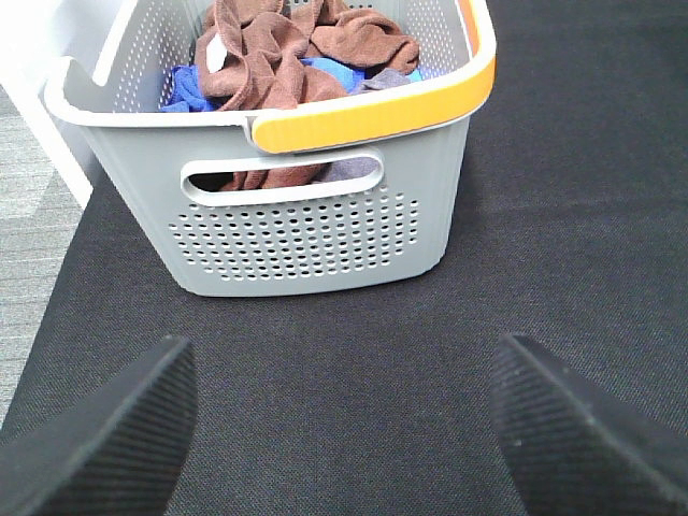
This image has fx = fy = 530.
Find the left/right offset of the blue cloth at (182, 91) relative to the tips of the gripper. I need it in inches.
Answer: 5.6 inches left, more or less.
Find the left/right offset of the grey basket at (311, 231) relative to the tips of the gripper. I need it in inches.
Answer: 0.7 inches left, more or less.
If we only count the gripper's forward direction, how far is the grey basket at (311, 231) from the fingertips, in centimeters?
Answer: 23.4 centimeters in the pointing direction.
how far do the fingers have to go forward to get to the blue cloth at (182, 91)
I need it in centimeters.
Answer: Roughly 40.6 centimeters ahead of the tips.
